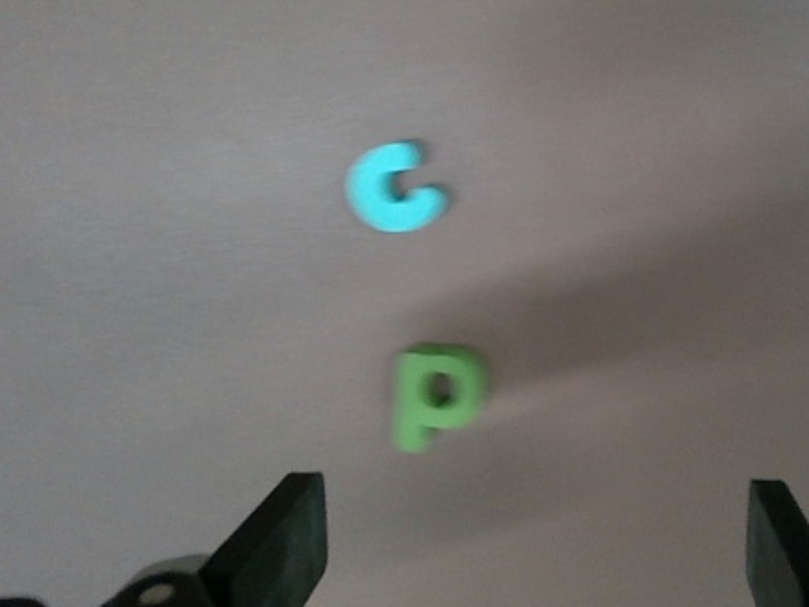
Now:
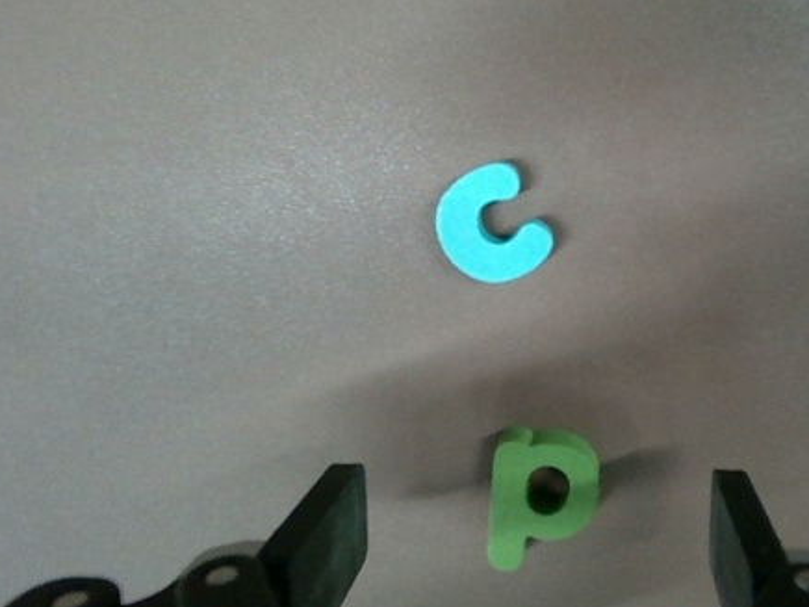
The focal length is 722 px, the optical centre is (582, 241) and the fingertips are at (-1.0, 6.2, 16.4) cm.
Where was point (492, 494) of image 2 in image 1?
[395, 392]
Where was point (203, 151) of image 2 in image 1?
[170, 134]
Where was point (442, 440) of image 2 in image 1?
[352, 354]
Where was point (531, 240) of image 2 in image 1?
[426, 200]
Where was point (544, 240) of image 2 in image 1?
[438, 199]
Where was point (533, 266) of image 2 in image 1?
[428, 219]
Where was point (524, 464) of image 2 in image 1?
[420, 370]
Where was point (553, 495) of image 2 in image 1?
[445, 392]
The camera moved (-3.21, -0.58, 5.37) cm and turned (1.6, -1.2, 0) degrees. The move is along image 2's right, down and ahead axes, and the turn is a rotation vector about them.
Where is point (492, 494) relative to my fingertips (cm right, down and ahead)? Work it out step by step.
Same point in image 1: (395, 392)
Lens distortion: small
With the camera's turn undone = (395, 392) rotated by (-1.6, 1.2, 0) degrees = (410, 412)
Disparity in x = 410 - 492 = -82 px
Pixels from centre = 410 - 582 = -172 px
Depth = (focal length * move right - pixels from centre * move ahead) / disparity = (722 * (-3.21) - (-172) * 5.37) / (-82) = (-2317.62 - (-923.64)) / (-82) = -1393.98 / (-82) = 17.0 cm
Right of the camera = (x - centre x) * depth / focal length = (492 - 582) * 17.0 / 722 = -2.1 cm
Down from the camera = (y - centre y) * depth / focal length = (494 - 241) * 17.0 / 722 = 6.0 cm
Offset = (right, down, depth) - fingertips = (-2.1, 6.0, 17.0) - (-1.0, 6.2, 16.4) = (-1.1, -0.2, 0.6) cm
Between the fingers? maybe
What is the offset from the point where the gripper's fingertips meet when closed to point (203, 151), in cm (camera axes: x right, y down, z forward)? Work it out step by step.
Same point in image 1: (170, 134)
Lens distortion: small, but the shift is too small to rely on once the turn is undone
Estimated depth: about 15.8 cm
Right of the camera = (x - centre x) * depth / focal length = (203 - 582) * 15.8 / 722 = -8.3 cm
Down from the camera = (y - centre y) * depth / focal length = (151 - 241) * 15.8 / 722 = -2.0 cm
Offset = (right, down, depth) - fingertips = (-8.3, -2.0, 15.8) - (-1.0, 6.2, 16.4) = (-7.3, -8.2, -0.6) cm
Between the fingers? no
